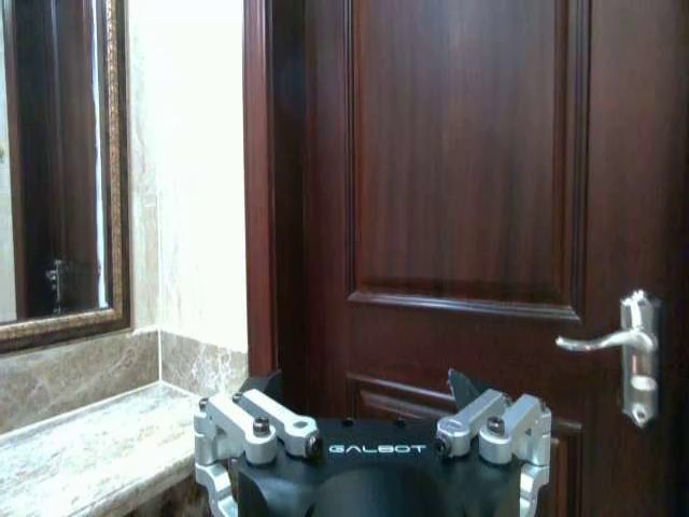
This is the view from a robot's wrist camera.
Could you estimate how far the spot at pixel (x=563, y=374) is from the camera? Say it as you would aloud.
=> twenty-two inches
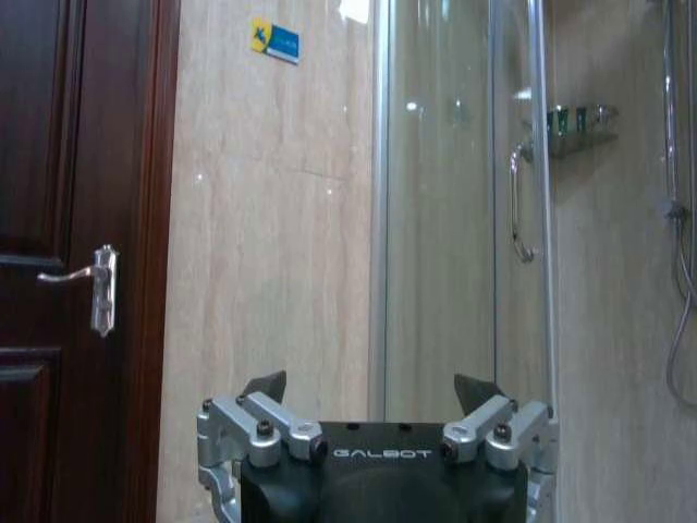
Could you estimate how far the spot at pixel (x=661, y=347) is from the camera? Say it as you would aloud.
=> forty-four inches
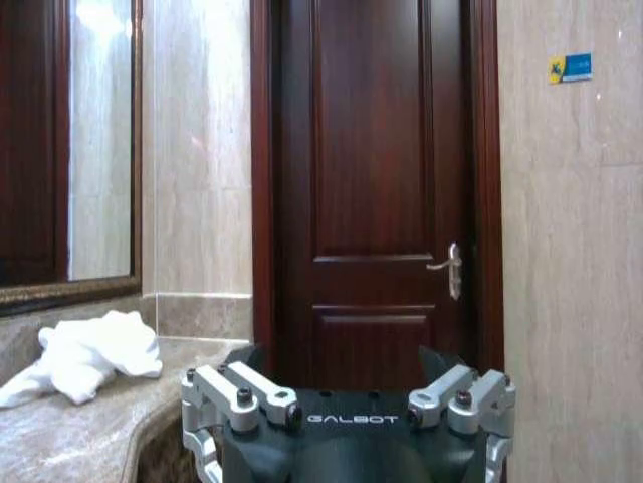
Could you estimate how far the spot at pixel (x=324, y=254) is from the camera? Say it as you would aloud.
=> forty-eight inches
